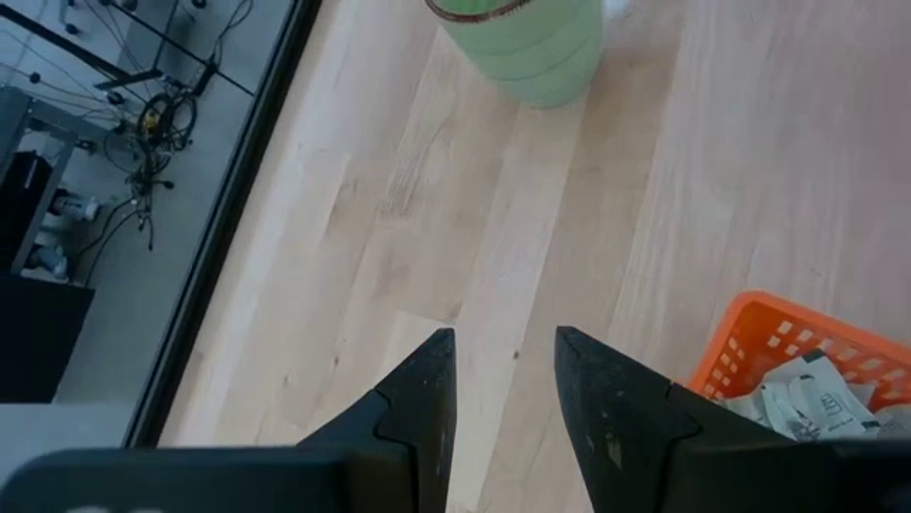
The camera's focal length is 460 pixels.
Checking: how far is the cup at (520, 44) from my camera right now? Report lengths in cm. Tell me briefly.
=> The cup at (520, 44) sits 23.2 cm from the camera.
Q: in the gripper frame, how should the end effector translate to align with the cup at (520, 44)? Report lengths in cm. Answer in a sentence.
=> Aiming the tool tip at the cup at (520, 44) without moving forward requires 2.0 cm to the right and 7.9 cm up.
